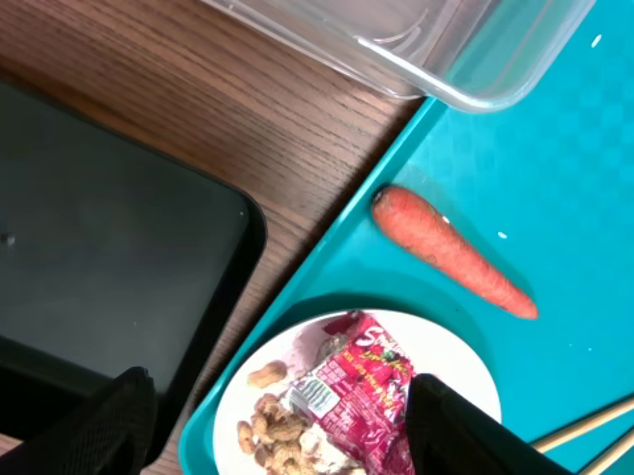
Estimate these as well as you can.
(1) Image question: is the teal tray seen at column 562, row 177 up or down from the plate seen at column 441, row 356?
Solution: up
(2) Which way along the left-right axis of the frame is the teal tray seen at column 562, row 177 from the hand?
Solution: right
(3) Which direction should the gripper move sideways to give the plate seen at column 441, row 356 a wide berth?
Solution: left
(4) Toward which side of the frame must the red wrapper be moved to get to the teal tray seen at column 562, row 177? Say left or right.
Solution: right
(5) With a forward move of 0.34 m, do the fingertips end up beyond where they'd be level with the plate seen at column 441, row 356?
Solution: yes
(6) On screen, must the teal tray seen at column 562, row 177 move down or up to reach the red wrapper?
Solution: down
